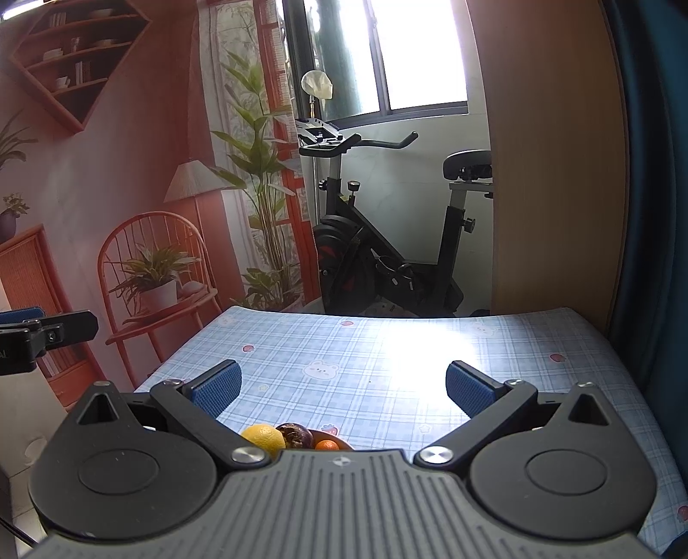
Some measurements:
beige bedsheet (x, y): not visible
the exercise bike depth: 133 cm
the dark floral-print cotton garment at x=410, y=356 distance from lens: not found
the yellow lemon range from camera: 30 cm
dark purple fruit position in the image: x=295, y=434
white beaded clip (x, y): white beaded clip not visible
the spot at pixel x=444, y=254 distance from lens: 117 cm
